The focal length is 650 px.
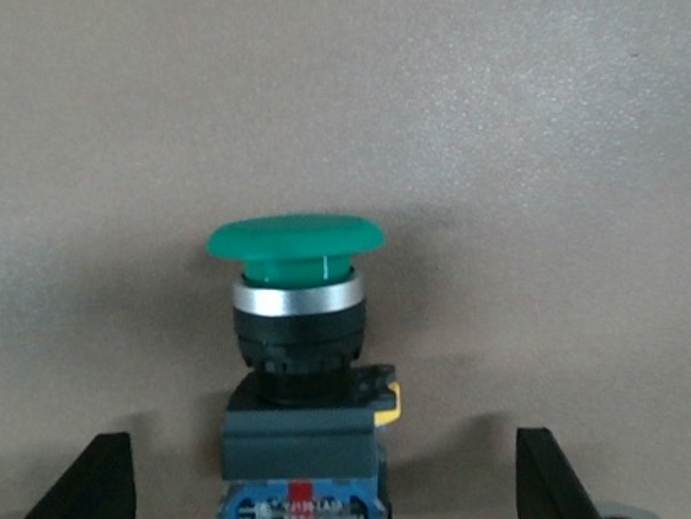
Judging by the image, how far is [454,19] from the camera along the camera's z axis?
156 millimetres

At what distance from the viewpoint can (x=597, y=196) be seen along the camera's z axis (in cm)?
15.9

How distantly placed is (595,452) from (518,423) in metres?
0.02

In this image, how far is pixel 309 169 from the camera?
0.16 metres

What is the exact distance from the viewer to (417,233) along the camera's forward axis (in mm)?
162

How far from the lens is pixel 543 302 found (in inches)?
6.41

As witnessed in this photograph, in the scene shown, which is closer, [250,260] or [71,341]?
[250,260]

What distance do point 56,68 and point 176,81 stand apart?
0.101 feet

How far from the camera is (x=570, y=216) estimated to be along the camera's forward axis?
0.525 feet

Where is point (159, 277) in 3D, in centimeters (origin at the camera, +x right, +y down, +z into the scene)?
(-4.7, 0.4, 16.7)

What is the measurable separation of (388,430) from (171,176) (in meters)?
0.08

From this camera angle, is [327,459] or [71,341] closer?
[327,459]

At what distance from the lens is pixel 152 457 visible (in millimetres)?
172

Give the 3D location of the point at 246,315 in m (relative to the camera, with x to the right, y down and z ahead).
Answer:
(-0.022, 0.012, 0.148)

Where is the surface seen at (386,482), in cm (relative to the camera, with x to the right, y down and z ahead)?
(1.1, 5.6, 17.0)

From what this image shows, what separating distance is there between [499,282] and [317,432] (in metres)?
0.06

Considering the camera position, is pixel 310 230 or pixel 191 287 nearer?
pixel 310 230

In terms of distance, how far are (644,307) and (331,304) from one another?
8.0 centimetres

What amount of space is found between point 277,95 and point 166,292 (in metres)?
0.06

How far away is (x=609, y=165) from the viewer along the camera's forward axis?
6.23 inches

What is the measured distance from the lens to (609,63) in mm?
155
